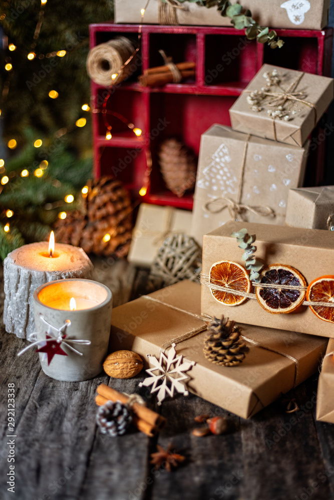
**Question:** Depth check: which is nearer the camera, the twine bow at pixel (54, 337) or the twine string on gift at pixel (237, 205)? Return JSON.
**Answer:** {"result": "twine bow"}

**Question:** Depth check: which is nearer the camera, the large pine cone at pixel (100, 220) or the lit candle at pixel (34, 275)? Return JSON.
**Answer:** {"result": "lit candle"}

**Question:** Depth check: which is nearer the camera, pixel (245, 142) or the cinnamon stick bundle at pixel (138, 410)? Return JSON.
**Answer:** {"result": "cinnamon stick bundle at pixel (138, 410)"}

